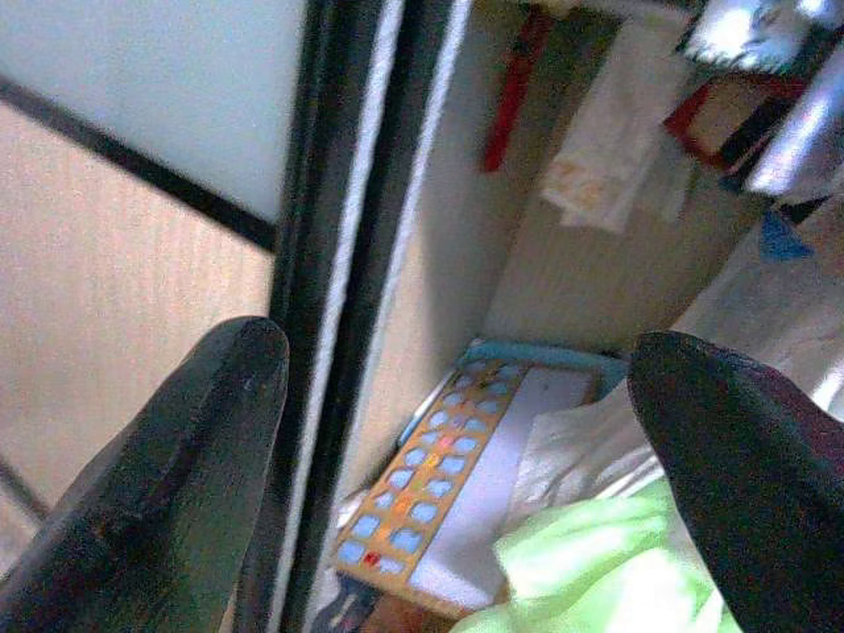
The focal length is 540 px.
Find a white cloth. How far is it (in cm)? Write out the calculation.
Position in the image: (596, 174)
Edges: (580, 108), (658, 143)
Size in the image = √((658 - 580)² + (143 - 108)²) = 85 px
Real size ≈ 7.6 cm
Distance from the camera = focal length · real size / size in the image = 540 · 7.6 / 85 = 48.3 cm
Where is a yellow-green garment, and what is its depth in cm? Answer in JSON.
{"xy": [599, 566], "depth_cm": 40.5}
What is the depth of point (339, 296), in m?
0.32
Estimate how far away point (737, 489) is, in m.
0.07
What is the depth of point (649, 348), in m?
0.10
